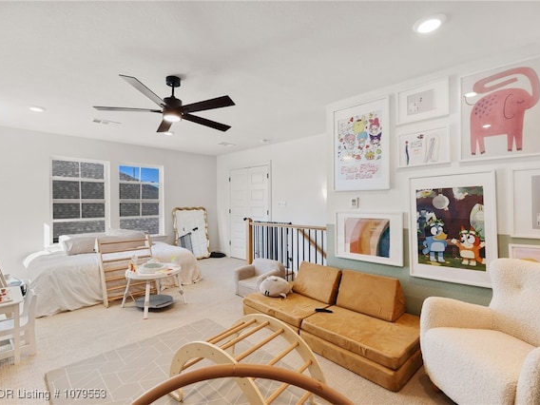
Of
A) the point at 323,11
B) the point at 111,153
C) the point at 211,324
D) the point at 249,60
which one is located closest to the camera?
the point at 323,11

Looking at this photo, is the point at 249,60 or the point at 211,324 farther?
the point at 211,324

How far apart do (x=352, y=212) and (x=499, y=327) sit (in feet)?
5.23

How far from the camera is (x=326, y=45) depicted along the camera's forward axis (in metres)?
2.11

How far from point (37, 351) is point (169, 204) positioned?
3975mm

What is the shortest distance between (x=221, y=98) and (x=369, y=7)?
125 cm

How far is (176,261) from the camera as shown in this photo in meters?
4.39

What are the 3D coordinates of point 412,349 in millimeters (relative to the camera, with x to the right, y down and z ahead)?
(1096, 1137, 2081)

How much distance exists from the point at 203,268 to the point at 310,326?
357cm

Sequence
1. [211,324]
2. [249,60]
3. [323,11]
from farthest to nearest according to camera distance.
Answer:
1. [211,324]
2. [249,60]
3. [323,11]

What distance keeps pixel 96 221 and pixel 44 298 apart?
7.07ft

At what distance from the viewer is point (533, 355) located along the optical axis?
130 centimetres

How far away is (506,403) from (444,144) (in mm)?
1986

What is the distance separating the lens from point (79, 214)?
4.89m

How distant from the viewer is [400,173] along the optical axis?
2815mm

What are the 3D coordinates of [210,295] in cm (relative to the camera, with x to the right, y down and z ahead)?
(-90, 139, 393)

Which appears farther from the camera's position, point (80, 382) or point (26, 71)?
point (26, 71)

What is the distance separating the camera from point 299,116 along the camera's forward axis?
3.89 meters

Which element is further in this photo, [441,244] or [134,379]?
[441,244]

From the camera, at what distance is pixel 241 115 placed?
3780 millimetres

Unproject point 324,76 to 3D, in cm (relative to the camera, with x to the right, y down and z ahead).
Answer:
(54, -125, 264)

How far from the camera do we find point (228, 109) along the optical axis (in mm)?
3538

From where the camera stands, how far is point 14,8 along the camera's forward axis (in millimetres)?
1619
